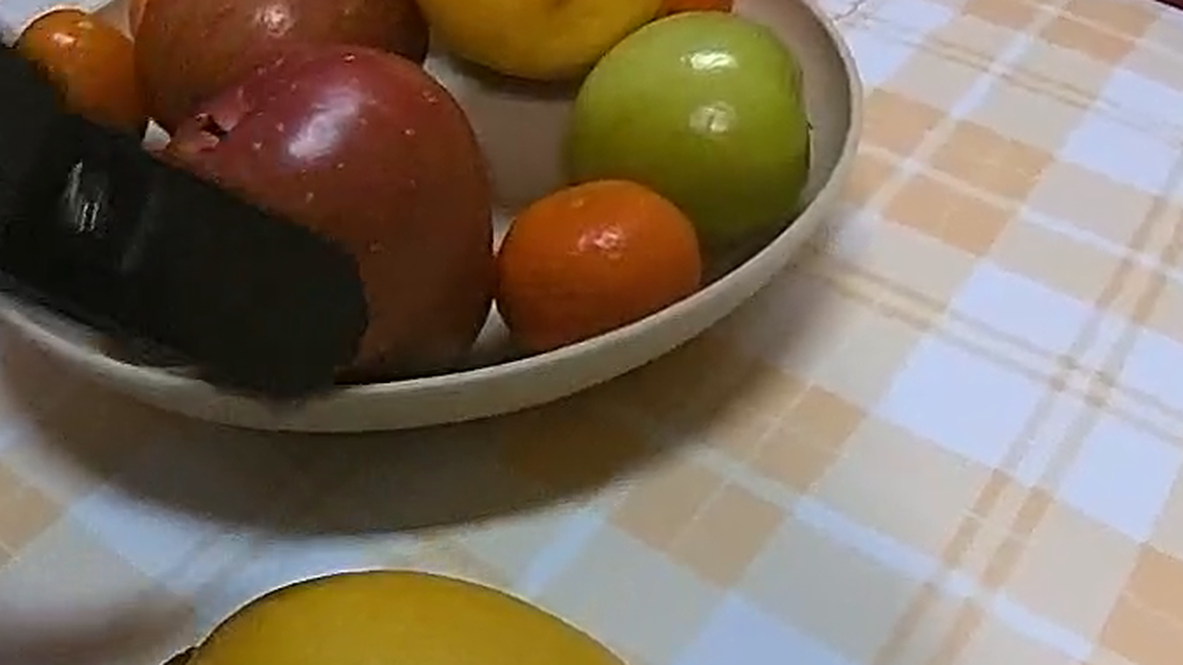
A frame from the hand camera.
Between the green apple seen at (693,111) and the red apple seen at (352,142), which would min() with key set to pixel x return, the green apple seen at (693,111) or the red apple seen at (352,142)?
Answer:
The red apple.
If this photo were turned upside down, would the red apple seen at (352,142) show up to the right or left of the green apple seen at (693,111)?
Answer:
Right.
